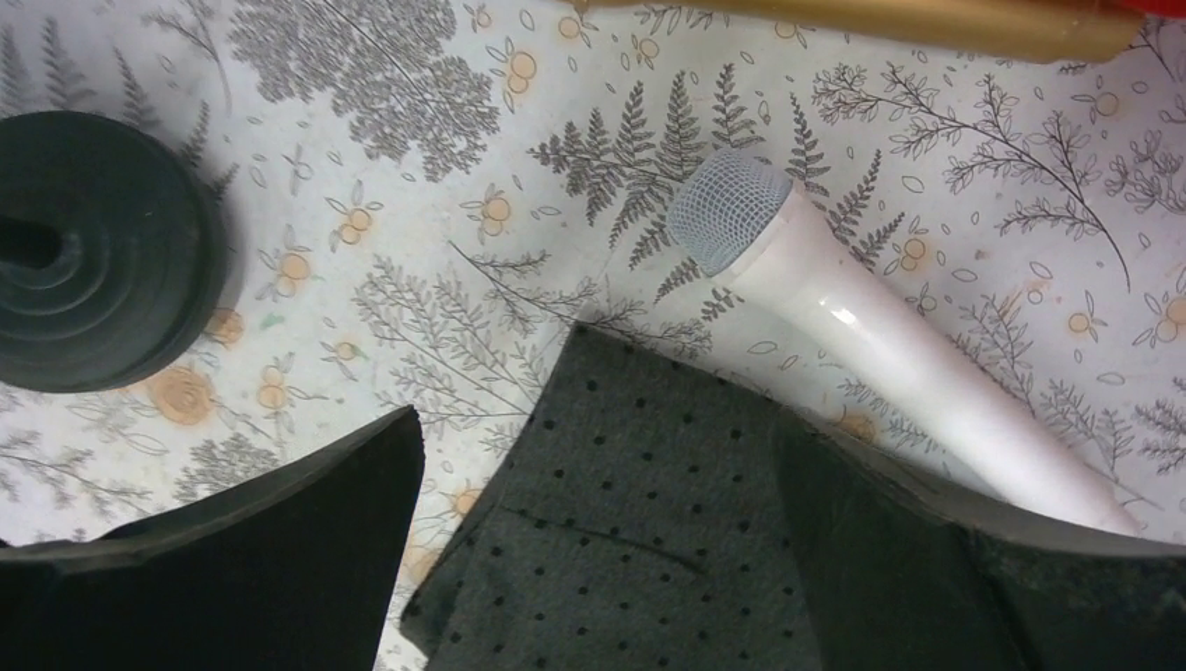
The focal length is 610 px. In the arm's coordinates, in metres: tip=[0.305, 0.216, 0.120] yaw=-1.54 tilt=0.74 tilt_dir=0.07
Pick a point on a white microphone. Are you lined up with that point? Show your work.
White microphone: pixel (747, 224)
Going straight down, the gripper lands at: (607, 357)
Offset right in the picture ≈ 0.050 m
Offset up in the picture ≈ 0.049 m
Picture right, in the arm's axes = (cos(yaw), sin(yaw)) = (cos(-1.54), sin(-1.54)) = (0.031, -1.000)
Picture up, in the arm's axes = (-sin(yaw), cos(yaw)) = (1.000, 0.031)
Move = offset right * picture right + offset up * picture up = 0.050 * (0.031, -1.000) + 0.049 * (1.000, 0.031) = (0.051, -0.048) m
Target = tip + move = (0.305, 0.216) + (0.051, -0.048) = (0.356, 0.168) m
Distance to move = sqrt(0.051^2 + (-0.048)^2) = 0.070 m
Lined up (within 0.02 m)? 0.070 >= 0.02, so no
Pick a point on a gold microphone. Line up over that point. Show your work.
Gold microphone: pixel (1039, 31)
Going straight down, the gripper lands at: (607, 357)
Offset right in the picture ≈ 0.162 m
Offset up in the picture ≈ 0.121 m
Picture right, in the arm's axes = (cos(yaw), sin(yaw)) = (cos(-1.54), sin(-1.54)) = (0.031, -1.000)
Picture up, in the arm's axes = (-sin(yaw), cos(yaw)) = (1.000, 0.031)
Move = offset right * picture right + offset up * picture up = 0.162 * (0.031, -1.000) + 0.121 * (1.000, 0.031) = (0.126, -0.158) m
Target = tip + move = (0.305, 0.216) + (0.126, -0.158) = (0.431, 0.058) m
Distance to move = sqrt(0.126^2 + (-0.158)^2) = 0.202 m
Already lined up (within 0.02 m)? 0.202 >= 0.02, so no
